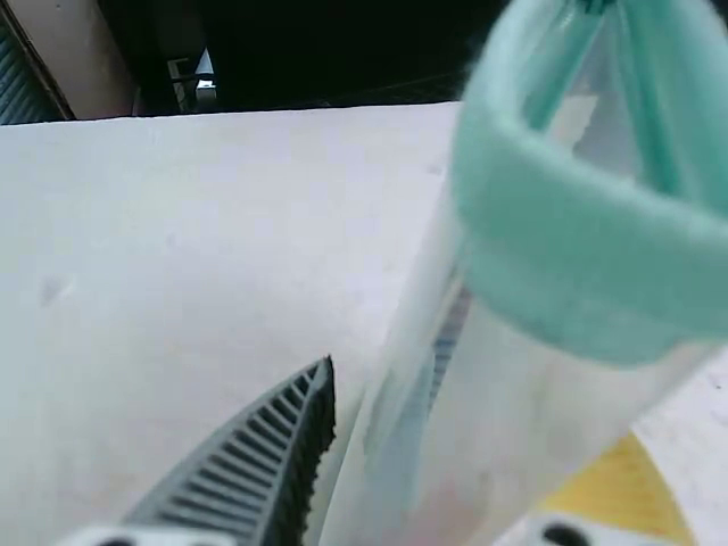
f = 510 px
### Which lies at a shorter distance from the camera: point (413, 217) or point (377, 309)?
point (377, 309)

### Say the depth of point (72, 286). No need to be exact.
31 cm

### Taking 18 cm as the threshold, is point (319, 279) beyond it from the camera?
yep

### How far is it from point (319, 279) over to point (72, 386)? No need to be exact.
14 cm

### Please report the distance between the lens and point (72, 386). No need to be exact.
26 cm

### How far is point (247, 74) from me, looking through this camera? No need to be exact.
67 cm

